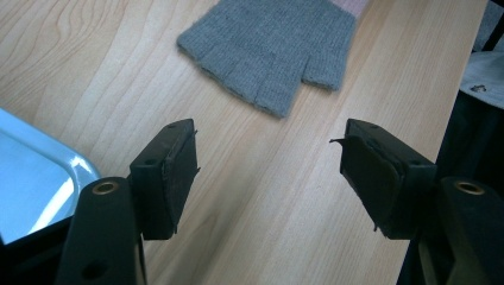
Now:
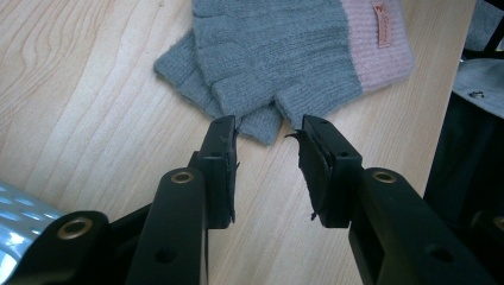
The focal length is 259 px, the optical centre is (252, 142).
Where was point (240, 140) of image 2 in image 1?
[255, 113]
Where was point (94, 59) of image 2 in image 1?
[122, 33]
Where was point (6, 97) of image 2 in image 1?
[42, 64]
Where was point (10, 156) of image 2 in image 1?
[44, 116]
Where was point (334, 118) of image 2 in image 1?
[346, 97]
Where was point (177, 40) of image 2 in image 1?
[199, 18]
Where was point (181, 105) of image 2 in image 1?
[201, 77]
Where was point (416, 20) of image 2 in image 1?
[429, 9]
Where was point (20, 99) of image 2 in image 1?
[55, 65]
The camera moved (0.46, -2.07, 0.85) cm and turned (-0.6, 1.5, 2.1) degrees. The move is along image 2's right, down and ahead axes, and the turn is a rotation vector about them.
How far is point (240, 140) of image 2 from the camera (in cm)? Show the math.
Same point in image 1: (255, 113)
Lens distortion: small
Without the rotation = (255, 113) rotated by (0.6, -1.5, -2.1) degrees = (247, 110)
Shift in y = 110 - 140 = -30 px
Pixels from centre = 110 - 142 = -32 px
Depth = (focal length × move down - pixels from centre × move ahead) / shift = (259 × (-2.07) - (-32) × 0.85) / (-30) = (-536.13 - (-27.2)) / (-30) = -508.93 / (-30) = 17.0 cm
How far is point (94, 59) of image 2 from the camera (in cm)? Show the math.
Same point in image 1: (122, 33)
Lens distortion: small
Without the rotation = (122, 33) rotated by (0.6, -1.5, -2.1) degrees = (109, 33)
Shift in y = 33 - 59 = -26 px
Pixels from centre = 33 - 142 = -109 px
Depth = (focal length × move down - pixels from centre × move ahead) / shift = (259 × (-2.07) - (-109) × 0.85) / (-26) = (-536.13 - (-92.65)) / (-26) = -443.48 / (-26) = 17.1 cm
